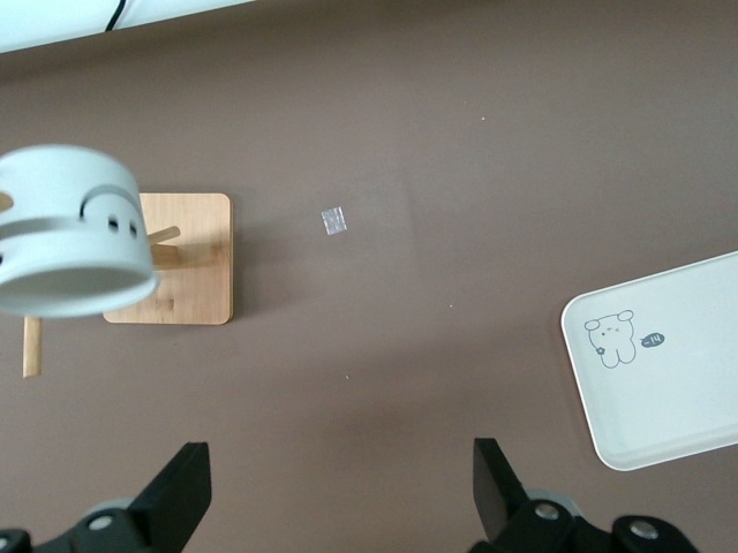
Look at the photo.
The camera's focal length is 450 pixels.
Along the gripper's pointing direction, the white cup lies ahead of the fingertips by 10.3 centimeters.
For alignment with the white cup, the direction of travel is left.
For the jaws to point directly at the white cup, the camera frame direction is up.
